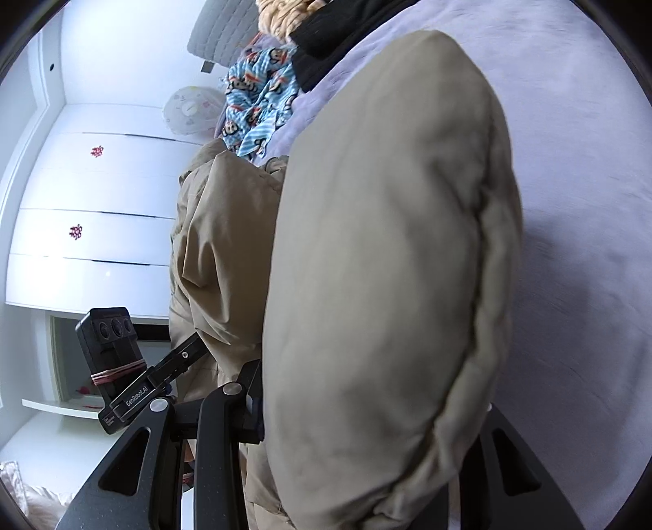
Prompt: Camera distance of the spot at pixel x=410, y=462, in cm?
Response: Close to 4.7 cm.

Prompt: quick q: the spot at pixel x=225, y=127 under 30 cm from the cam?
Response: no

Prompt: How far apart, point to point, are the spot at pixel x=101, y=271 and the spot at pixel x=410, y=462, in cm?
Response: About 200.7 cm.

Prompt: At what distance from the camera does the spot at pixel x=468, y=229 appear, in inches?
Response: The depth is 1.9 in.

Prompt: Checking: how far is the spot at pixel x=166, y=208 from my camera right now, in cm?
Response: Somewhere near 164.9 cm.

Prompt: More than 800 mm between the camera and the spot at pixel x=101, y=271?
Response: yes

